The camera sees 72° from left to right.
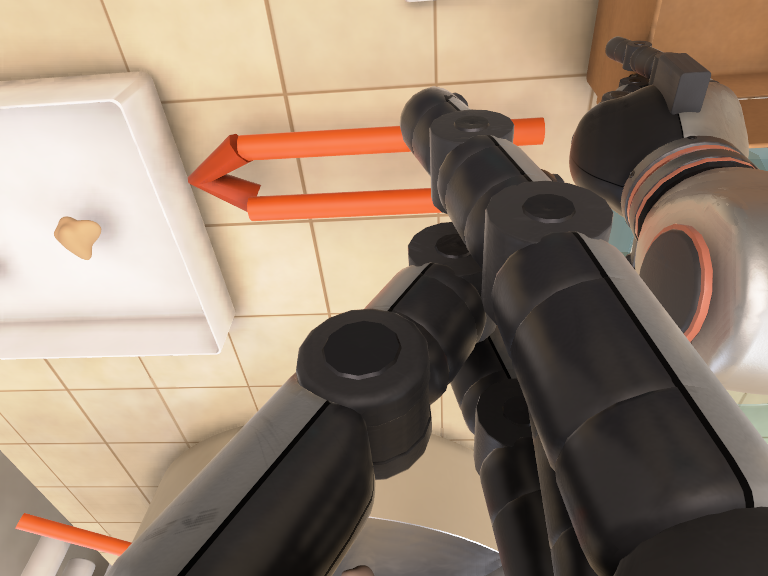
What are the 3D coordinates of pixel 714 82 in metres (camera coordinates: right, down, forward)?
(0.181, -0.112, 0.291)

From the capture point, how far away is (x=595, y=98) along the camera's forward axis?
0.555 metres

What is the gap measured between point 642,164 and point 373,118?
0.365 metres

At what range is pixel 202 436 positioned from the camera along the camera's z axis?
0.991 meters

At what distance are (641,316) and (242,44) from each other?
564 mm

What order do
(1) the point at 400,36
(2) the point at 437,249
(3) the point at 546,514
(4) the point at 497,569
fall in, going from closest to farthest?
(3) the point at 546,514
(2) the point at 437,249
(1) the point at 400,36
(4) the point at 497,569

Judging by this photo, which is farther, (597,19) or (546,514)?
(597,19)

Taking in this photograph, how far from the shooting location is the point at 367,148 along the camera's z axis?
524 millimetres

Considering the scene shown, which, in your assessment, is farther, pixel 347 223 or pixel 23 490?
pixel 23 490

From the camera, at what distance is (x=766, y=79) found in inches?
20.13

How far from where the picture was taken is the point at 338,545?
0.071 meters

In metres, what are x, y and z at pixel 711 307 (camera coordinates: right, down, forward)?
(0.116, 0.007, 0.189)

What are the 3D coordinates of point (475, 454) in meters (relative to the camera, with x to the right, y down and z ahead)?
(0.019, 0.035, 0.113)

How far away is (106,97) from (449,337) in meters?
0.521

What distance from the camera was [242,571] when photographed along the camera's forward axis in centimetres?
6.2

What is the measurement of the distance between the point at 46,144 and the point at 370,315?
0.670 metres

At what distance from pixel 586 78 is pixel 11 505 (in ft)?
5.715

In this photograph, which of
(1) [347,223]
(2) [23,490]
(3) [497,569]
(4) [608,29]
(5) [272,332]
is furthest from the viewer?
(2) [23,490]

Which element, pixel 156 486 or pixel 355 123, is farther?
pixel 156 486

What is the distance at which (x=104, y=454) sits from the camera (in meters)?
1.046

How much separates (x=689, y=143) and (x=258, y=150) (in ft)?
1.290

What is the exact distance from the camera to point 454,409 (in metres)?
0.905

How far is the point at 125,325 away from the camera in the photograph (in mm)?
777
